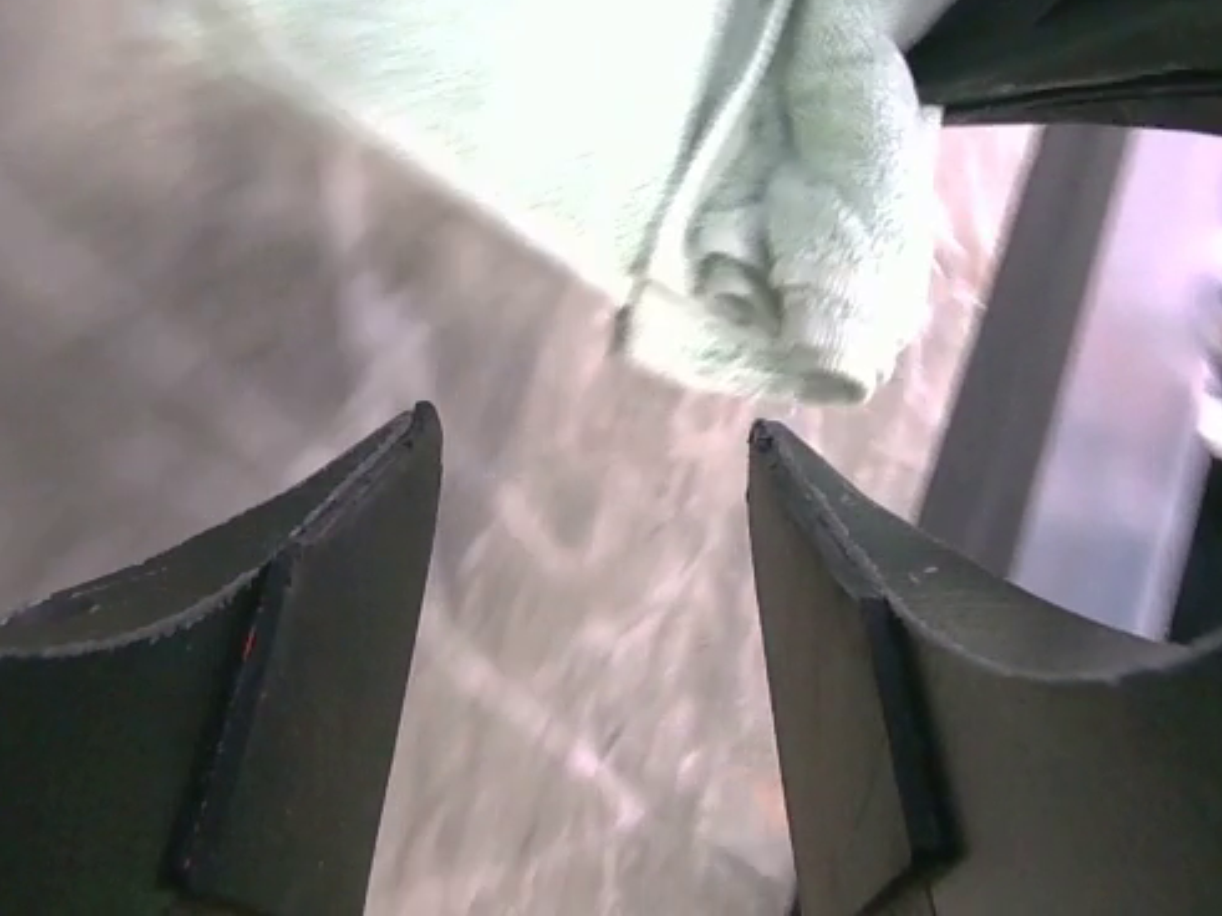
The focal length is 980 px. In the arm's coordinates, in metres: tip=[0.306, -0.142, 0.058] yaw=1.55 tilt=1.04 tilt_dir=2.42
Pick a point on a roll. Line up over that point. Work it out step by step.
Roll: at (822, 197)
Going straight down, the gripper lands at: (412, 390)
Error right in the image ≈ 0.080 m
Error up in the image ≈ 0.036 m
Image right, in the arm's axes = (cos(yaw), sin(yaw)) = (cos(1.55), sin(1.55)) = (0.021, 1.000)
Image up, in the arm's axes = (-sin(yaw), cos(yaw)) = (-1.000, 0.021)
Move = error right × image right + error up × image up = 0.080 × (0.021, 1.000) + 0.036 × (-1.000, 0.021) = (-0.034, 0.081) m
Goal = tip + move = (0.306, -0.142) + (-0.034, 0.081) = (0.272, -0.061) m
Length of the move = √((-0.034)² + 0.081²) = 0.088 m
Already lined up (within 0.02 m)? 0.088 ≥ 0.02, so no
